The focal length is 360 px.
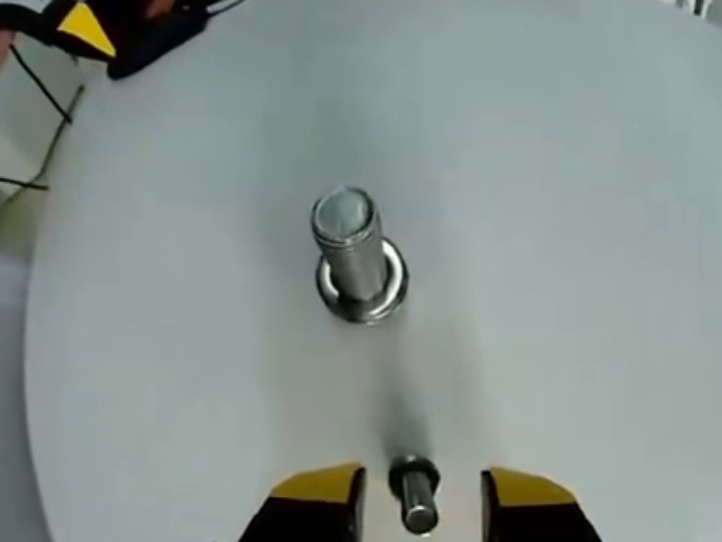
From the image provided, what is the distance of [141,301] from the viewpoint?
17.4cm

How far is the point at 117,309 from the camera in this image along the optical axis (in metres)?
0.174

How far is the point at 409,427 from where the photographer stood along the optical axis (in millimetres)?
138

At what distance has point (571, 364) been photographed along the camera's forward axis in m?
0.138

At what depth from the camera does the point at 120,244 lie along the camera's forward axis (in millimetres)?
190

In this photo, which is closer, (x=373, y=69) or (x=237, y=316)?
(x=237, y=316)

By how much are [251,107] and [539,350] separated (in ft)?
0.716

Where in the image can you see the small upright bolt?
[415, 494]

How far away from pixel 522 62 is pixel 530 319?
186mm

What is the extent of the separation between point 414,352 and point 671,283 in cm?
14.8

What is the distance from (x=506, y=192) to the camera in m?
0.171

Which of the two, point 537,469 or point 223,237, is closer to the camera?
point 537,469

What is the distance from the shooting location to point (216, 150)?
7.99 inches

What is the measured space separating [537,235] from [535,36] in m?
0.190

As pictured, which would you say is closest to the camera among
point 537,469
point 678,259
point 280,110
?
point 537,469

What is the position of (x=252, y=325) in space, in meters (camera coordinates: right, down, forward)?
(-0.050, 0.024, 0.161)

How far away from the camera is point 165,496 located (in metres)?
0.136

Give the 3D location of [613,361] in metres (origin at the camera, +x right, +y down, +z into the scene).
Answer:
(0.116, 0.040, 0.135)
